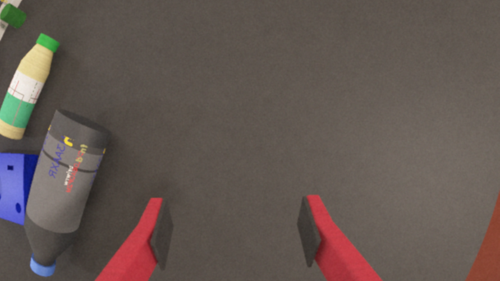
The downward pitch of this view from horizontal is 84 deg.
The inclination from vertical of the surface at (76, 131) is 56 deg.
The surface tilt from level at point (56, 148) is 9 deg.
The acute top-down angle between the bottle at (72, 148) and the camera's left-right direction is 64 deg.
